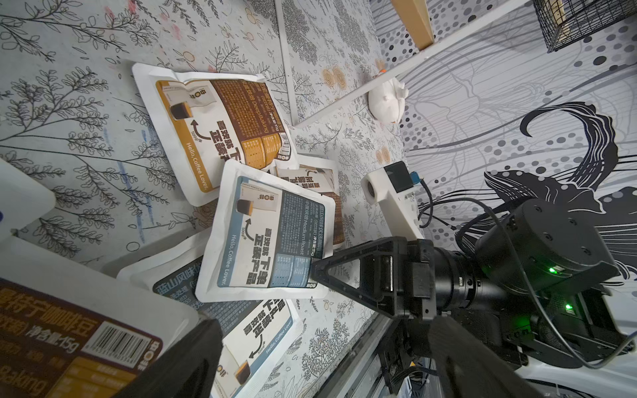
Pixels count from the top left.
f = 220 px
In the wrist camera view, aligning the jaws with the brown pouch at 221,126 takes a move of 80 millimeters to the left and 56 millimeters up.
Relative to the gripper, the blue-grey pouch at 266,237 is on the left.
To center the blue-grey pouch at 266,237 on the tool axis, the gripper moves 47 millimeters to the left and 23 millimeters down.
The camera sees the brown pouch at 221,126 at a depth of 178 millimeters.
